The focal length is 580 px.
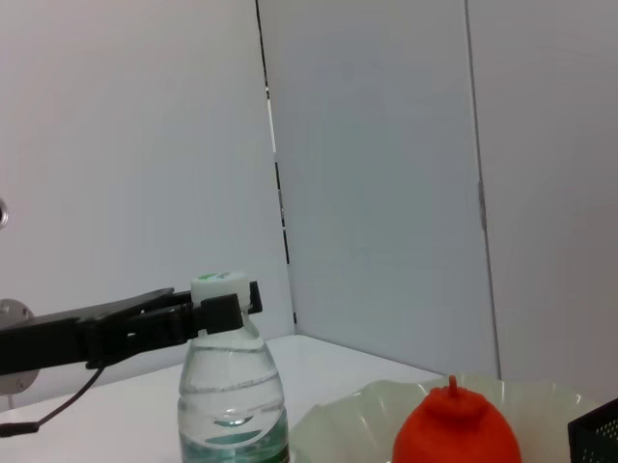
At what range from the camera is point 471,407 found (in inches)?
15.60

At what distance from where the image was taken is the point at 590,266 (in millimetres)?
489

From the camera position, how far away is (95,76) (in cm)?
77.4

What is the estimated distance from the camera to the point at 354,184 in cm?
74.9

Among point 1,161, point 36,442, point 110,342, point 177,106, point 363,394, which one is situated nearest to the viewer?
point 110,342

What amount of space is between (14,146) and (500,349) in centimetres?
61.4

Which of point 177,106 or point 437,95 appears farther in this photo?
point 177,106

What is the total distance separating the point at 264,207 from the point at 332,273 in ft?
0.530

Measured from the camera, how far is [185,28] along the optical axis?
2.743 ft

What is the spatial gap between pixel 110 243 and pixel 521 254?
1.722 feet

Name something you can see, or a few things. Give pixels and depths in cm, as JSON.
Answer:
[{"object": "bottle", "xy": [233, 406], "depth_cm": 31.3}]

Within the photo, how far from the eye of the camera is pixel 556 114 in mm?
495

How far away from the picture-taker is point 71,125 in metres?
0.760

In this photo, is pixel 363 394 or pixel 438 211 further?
pixel 438 211

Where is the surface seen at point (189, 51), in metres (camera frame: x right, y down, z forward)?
(-0.179, -0.259, 0.840)

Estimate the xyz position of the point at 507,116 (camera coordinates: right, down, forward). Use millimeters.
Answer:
(175, -107, 537)

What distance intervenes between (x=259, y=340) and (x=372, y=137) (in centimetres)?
42.1

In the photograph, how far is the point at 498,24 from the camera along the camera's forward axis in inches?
20.90
